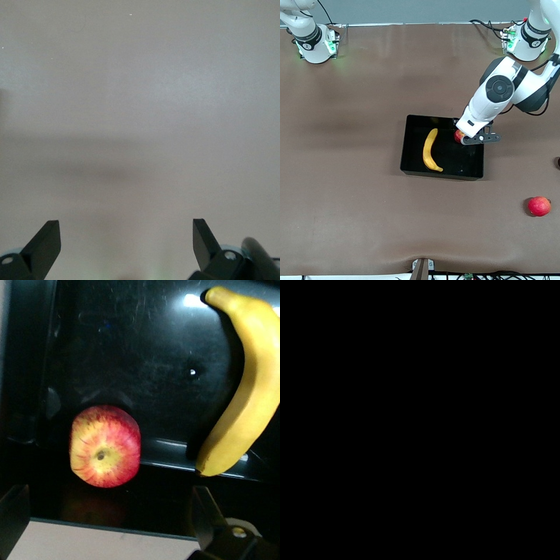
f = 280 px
Seen from the wrist camera, the box seen at [133, 330] sits off the gripper axis vertically, at 11.8 centimetres up.
To touch the banana seen at [251, 378], the robot must shift its gripper 12.9 centimetres to the right, 7.0 centimetres up and 10.7 centimetres forward.
In this image, the box seen at [133, 330] sits on the gripper's right.
The fingertips would come level with the box seen at [133, 330] after a forward move of 12.0 centimetres.
